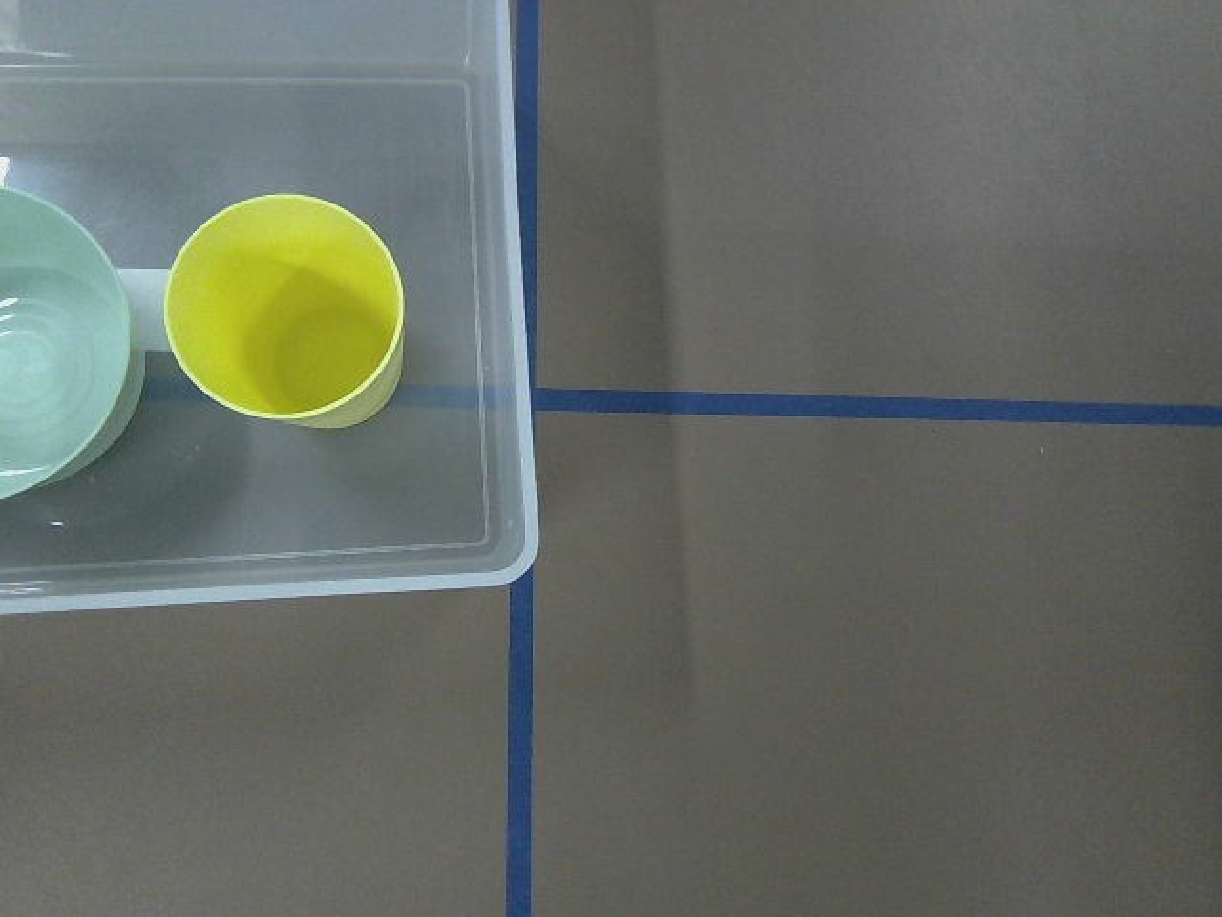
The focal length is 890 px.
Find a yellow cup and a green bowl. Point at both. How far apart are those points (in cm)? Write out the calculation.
Yellow cup: at (287, 287), depth ~ 35.0 cm
Green bowl: at (69, 362), depth ~ 36.1 cm
Difference in the image plane ~ 9.7 cm
Depth difference = 36.1 - 35.0 = 1.1 cm
Distance = sqrt(difference in the image plane**2 + depth difference**2) = sqrt(9.7**2 + 1.1**2) = 9.8 cm
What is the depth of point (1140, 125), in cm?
43.8
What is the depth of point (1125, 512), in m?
0.41
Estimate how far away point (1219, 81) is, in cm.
44.7
